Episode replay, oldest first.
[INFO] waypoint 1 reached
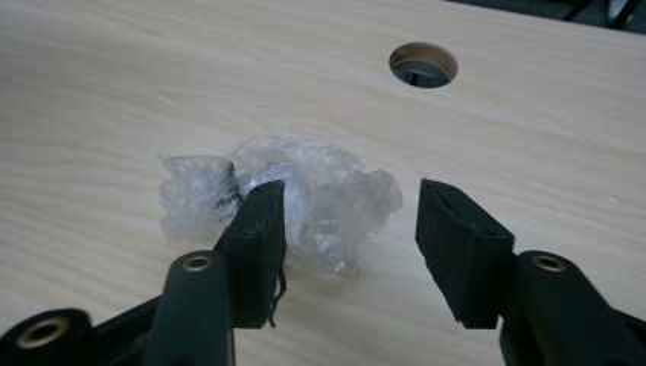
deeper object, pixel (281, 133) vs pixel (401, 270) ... pixel (281, 133)
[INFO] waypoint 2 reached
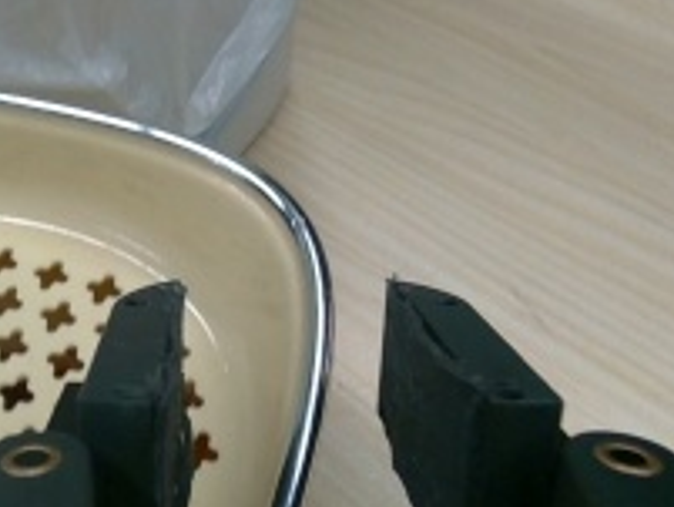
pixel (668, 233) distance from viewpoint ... 31 cm
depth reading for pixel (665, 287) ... 29 cm
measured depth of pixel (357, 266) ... 29 cm
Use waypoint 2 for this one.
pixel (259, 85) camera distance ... 30 cm
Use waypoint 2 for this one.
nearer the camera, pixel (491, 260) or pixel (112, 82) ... pixel (112, 82)
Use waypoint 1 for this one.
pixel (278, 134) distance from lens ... 21 cm
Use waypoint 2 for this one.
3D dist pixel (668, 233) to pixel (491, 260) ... 7 cm
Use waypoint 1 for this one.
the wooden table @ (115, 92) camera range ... 24 cm
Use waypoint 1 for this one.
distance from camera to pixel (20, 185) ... 20 cm
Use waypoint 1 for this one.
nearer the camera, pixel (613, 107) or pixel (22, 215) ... pixel (22, 215)
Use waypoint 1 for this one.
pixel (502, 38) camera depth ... 26 cm
